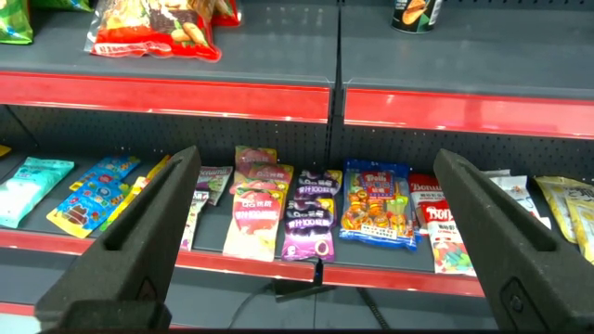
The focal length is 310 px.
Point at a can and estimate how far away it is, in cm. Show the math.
Location: (415, 17)
Edges: (393, 16), (436, 16)
Span in pixels = 436 - 393 = 43 px
Physical span ≈ 6.1 cm
Distance from the camera = focal length * physical span / span in pixels = 310 * 6.1 / 43 = 44.0 cm
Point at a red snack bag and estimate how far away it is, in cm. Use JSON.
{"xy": [161, 28], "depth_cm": 39.2}
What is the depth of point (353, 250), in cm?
64.2
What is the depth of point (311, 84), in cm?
34.5
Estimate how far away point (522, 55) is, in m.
0.394
